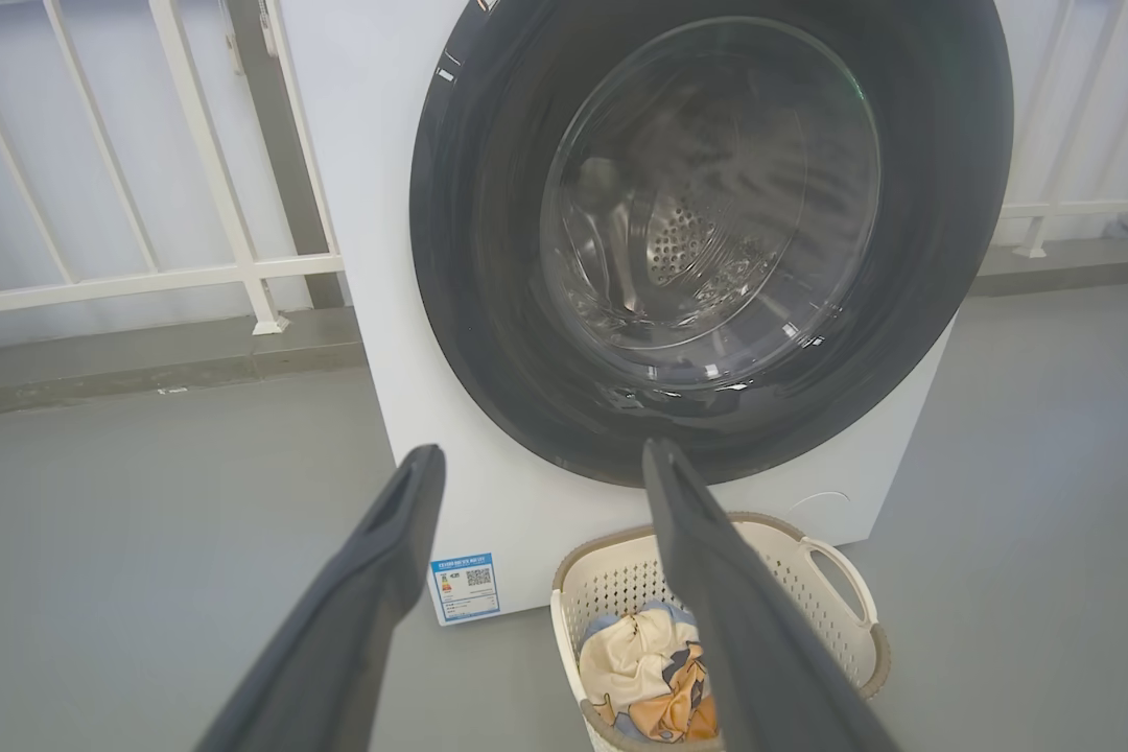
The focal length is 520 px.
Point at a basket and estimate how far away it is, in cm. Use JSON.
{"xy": [607, 581], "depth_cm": 57.2}
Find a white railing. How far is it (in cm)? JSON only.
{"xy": [250, 269], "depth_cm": 105.0}
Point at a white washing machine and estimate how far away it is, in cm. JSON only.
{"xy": [667, 189], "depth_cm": 44.8}
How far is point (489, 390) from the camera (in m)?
0.421
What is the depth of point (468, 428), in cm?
46.8
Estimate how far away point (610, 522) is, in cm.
56.3
